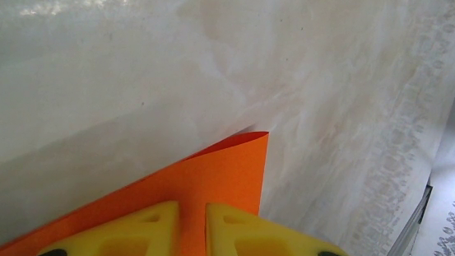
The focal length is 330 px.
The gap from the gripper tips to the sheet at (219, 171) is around 1.7 centimetres.
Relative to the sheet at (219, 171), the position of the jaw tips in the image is lower.
